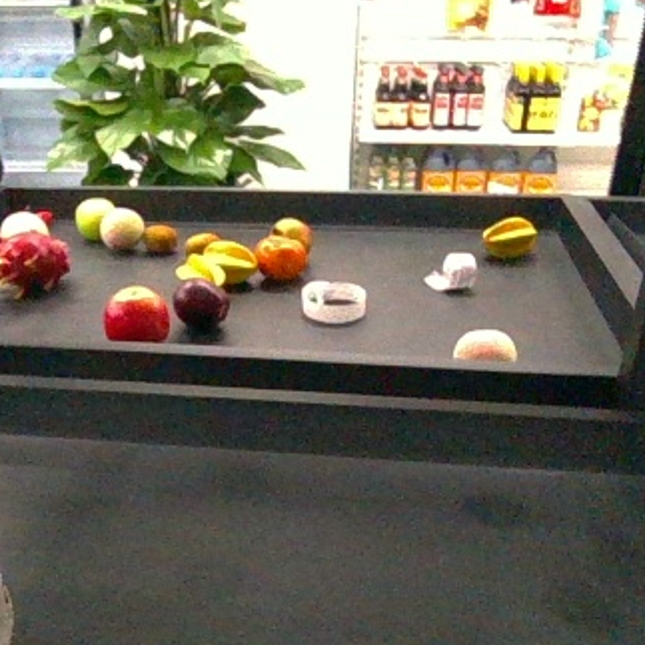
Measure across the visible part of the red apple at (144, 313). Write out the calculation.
True size ≈ 8.8 cm
Endpoints: (104, 313), (168, 313)
Apparent size = 168 - 104 = 64 px
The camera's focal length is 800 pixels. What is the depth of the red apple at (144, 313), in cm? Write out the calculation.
Depth = focal length * true size / apparent size = 800 * 8.8 / 64 = 110.0 cm
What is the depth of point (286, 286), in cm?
130.1
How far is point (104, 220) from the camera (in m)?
1.47
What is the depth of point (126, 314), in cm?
109.8
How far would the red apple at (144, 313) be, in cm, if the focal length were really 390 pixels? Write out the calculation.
Depth = focal length * true size / apparent size = 390 * 8.8 / 64 = 53.6 cm
